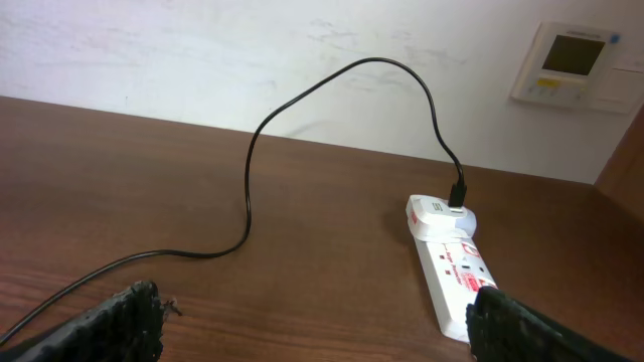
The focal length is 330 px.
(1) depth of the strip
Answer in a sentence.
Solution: I'd say 337mm.
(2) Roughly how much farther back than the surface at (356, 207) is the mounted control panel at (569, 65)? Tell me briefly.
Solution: 78mm, approximately.
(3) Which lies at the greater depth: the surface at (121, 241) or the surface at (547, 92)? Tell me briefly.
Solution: Looks like the surface at (547, 92).
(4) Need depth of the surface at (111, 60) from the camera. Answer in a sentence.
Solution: That's 560mm.
